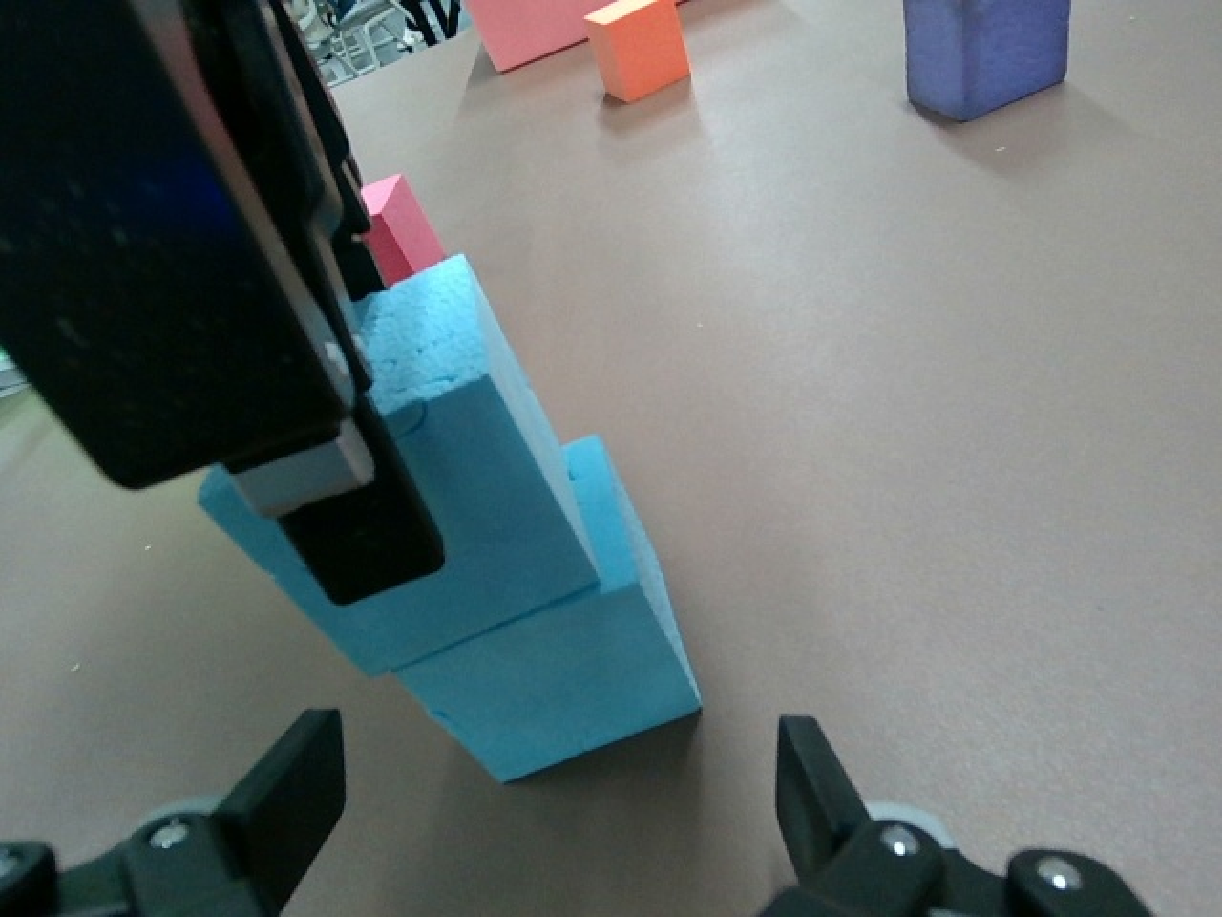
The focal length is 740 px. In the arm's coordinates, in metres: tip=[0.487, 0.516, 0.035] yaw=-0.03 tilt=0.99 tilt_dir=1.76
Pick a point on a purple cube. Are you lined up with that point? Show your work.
Purple cube: at (982, 56)
Spot straight below the gripper: (567, 730)
Gap right in the picture ≈ 0.212 m
Gap up in the picture ≈ 0.331 m
Picture right, in the arm's axes = (cos(yaw), sin(yaw)) = (cos(-0.03), sin(-0.03)) = (1.000, -0.030)
Picture up, in the arm's axes = (-sin(yaw), cos(yaw)) = (0.030, 1.000)
Move = gap right · picture right + gap up · picture up = 0.212 · (1.000, -0.030) + 0.331 · (0.030, 1.000) = (0.222, 0.325) m
Target = tip + move = (0.487, 0.516) + (0.222, 0.325) = (0.709, 0.841) m
Length of the move = √(0.222² + 0.325²) = 0.394 m
Lined up (within 0.02 m)? 0.394 ≥ 0.02, so no
